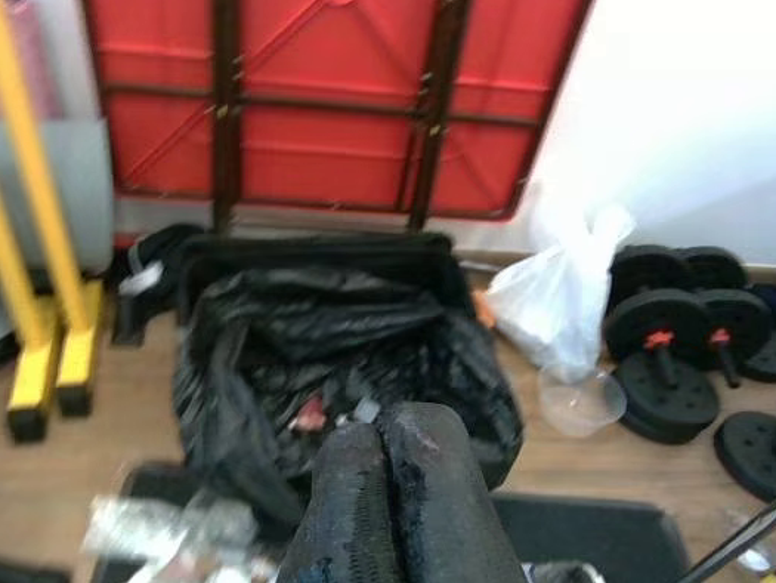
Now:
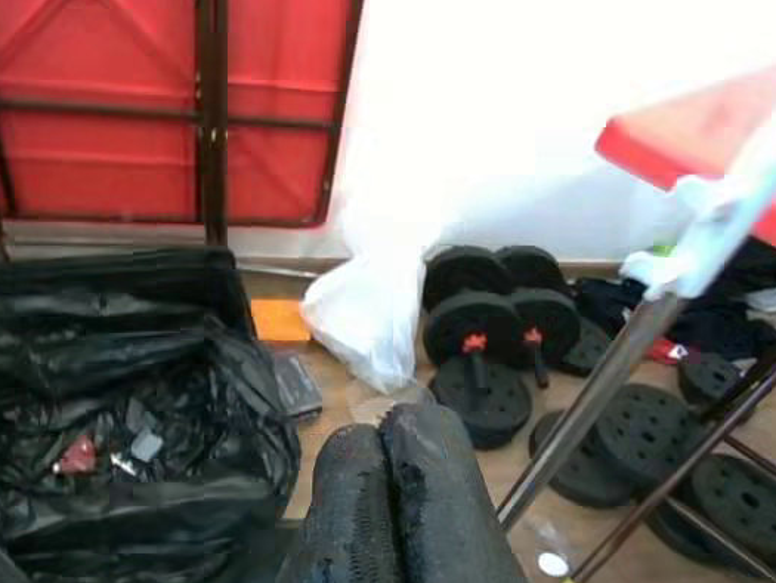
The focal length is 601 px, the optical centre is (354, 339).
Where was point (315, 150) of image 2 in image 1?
[517, 147]
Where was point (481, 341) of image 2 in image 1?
[667, 337]
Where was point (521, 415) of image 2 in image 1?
[709, 412]
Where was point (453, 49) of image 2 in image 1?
[660, 50]
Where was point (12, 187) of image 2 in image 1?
[244, 174]
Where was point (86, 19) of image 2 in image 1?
[336, 25]
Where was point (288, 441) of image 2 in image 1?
[516, 413]
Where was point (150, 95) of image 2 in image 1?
[378, 93]
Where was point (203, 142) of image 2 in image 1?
[422, 137]
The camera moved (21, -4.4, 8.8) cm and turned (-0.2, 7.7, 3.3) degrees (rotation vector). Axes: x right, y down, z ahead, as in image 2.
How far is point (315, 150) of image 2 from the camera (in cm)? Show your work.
Match in image 1: (517, 147)
Lens distortion: small
Without the rotation = (517, 147) rotated by (0.2, -7.7, -3.3) degrees = (422, 143)
Parallax in x = 422 - 315 = 107 px
Pixels from centre = 422 - 354 = 68 px
Depth = (focal length * move right - pixels from centre * move ahead) / parallax = (601 * 21 - 68 * 8.8) / 107 = (12621 - 598.4) / 107 = 12022.6 / 107 = 112.4 cm
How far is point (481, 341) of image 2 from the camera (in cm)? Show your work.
Match in image 1: (667, 337)
Lens distortion: small
Without the rotation = (667, 337) rotated by (0.2, -7.7, -3.3) degrees = (570, 320)
Parallax in x = 570 - 481 = 89 px
Pixels from centre = 570 - 354 = 216 px
Depth = (focal length * move right - pixels from centre * move ahead) / parallax = (601 * 21 - 216 * 8.8) / 89 = (12621 - 1900.8) / 89 = 10720.2 / 89 = 120.5 cm
